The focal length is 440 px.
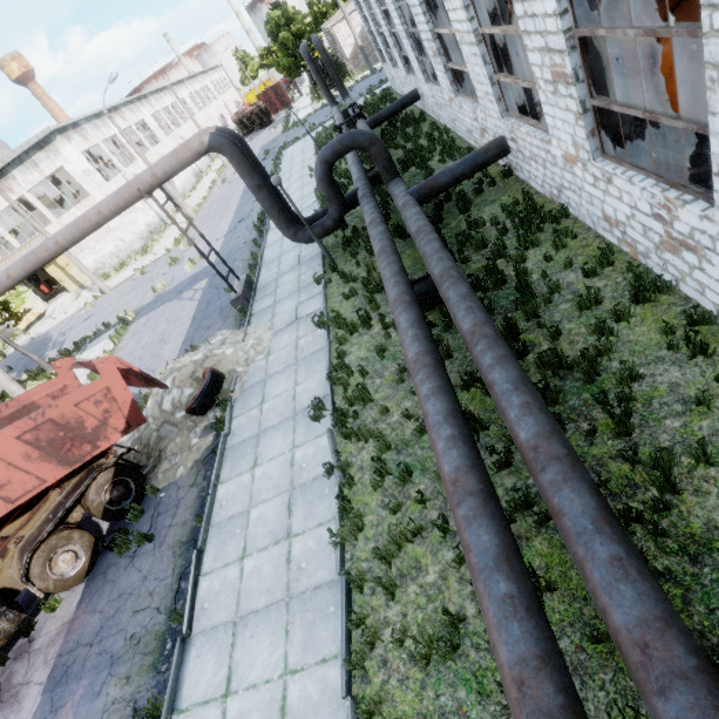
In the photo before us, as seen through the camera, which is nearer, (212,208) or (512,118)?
(512,118)

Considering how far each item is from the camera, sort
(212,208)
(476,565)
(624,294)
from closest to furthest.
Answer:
(476,565) → (624,294) → (212,208)

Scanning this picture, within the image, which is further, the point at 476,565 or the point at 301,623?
the point at 301,623

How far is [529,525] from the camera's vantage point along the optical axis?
588cm

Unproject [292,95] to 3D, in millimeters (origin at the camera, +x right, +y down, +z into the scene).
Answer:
(-10189, -40069, 64852)

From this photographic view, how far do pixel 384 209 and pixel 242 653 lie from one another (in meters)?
12.7

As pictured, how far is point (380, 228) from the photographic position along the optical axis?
11656 millimetres

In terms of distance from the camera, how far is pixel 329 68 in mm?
29055

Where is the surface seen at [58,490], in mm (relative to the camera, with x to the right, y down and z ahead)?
(-6744, 2903, 10042)

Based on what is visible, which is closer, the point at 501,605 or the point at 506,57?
the point at 501,605

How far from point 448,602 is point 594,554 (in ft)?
7.65

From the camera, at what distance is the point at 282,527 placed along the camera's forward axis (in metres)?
8.04

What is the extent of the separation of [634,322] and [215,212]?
102 ft

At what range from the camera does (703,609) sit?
4.49m

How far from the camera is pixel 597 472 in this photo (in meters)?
5.89

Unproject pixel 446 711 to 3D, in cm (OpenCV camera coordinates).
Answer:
(96, 387, 504)

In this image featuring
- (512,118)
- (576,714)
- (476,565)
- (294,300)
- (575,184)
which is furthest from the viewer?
(294,300)

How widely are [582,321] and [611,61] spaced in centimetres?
443

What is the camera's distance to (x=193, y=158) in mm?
12895

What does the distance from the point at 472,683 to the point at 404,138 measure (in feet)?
65.6

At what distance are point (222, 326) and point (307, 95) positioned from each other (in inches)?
2005

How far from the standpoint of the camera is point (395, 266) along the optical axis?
9867 mm

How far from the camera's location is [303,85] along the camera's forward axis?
2737 inches
